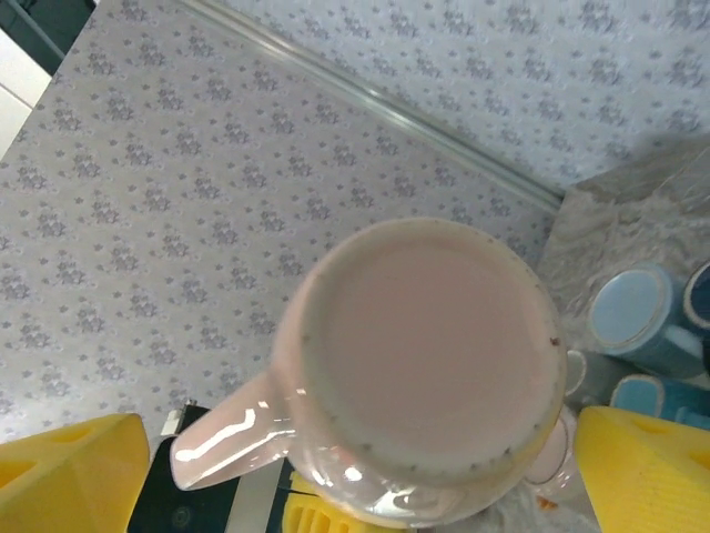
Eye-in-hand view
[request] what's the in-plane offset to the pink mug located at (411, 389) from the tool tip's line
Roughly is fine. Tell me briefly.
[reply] Adjust 9 mm right and 16 mm up.
